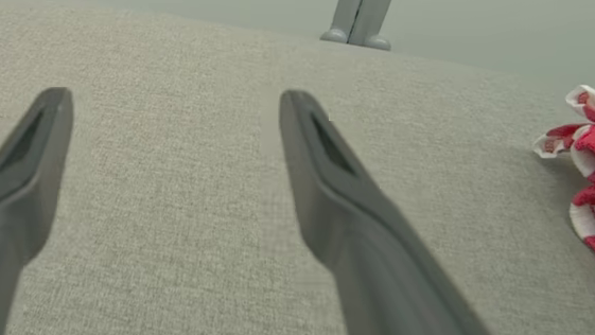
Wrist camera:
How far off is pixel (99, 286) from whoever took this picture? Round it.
23 centimeters.
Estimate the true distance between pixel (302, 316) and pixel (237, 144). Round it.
11 centimeters.
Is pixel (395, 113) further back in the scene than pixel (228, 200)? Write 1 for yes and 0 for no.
1
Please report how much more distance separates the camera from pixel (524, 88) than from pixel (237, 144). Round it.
16 centimeters.
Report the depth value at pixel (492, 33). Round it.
84 centimeters.
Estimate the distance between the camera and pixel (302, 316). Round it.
25 centimeters.
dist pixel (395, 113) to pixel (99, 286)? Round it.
24 centimeters.
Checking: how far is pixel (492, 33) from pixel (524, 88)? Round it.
39 centimeters.
